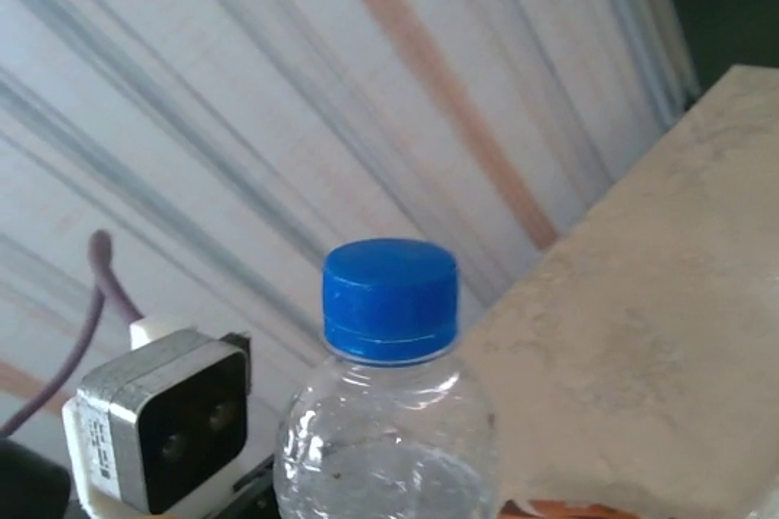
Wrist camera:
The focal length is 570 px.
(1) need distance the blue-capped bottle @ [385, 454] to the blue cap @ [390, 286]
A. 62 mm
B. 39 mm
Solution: B
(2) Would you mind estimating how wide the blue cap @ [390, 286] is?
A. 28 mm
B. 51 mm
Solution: A
